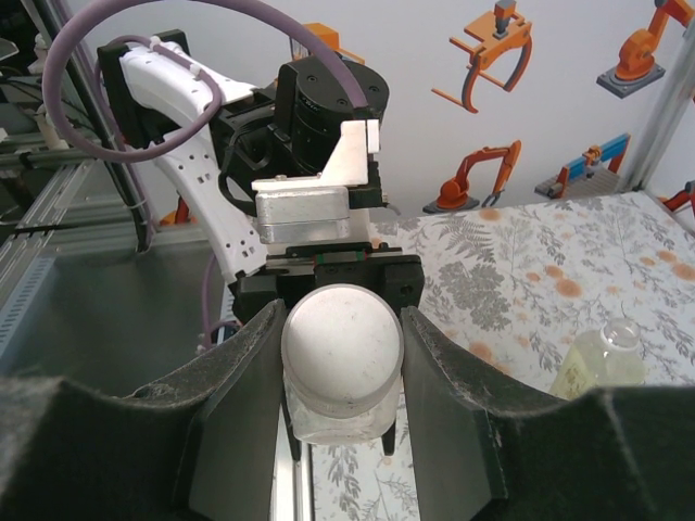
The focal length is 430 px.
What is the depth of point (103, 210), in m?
0.93
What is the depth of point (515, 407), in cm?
6.3
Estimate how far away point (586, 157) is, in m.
0.88
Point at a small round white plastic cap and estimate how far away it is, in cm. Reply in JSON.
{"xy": [341, 333], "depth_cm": 13.2}
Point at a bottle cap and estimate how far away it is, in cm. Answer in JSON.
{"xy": [621, 331], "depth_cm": 37.4}
